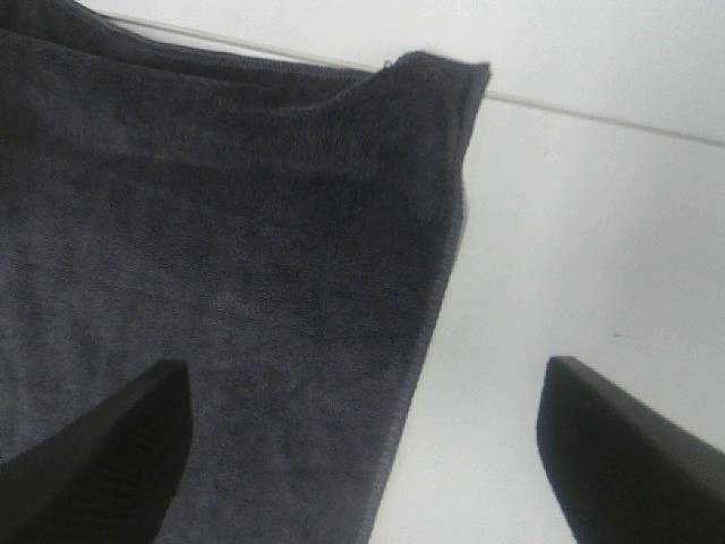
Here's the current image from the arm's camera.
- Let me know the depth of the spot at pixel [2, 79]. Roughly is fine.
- Approximately 11 inches.
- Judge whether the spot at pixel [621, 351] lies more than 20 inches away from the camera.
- No.
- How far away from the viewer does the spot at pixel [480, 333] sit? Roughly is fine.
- Approximately 10 inches.
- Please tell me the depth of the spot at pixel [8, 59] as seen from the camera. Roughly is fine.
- Approximately 11 inches.
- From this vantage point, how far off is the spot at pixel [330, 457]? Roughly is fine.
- Approximately 10 inches.
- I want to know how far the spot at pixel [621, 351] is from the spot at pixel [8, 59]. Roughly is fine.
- Approximately 12 inches.
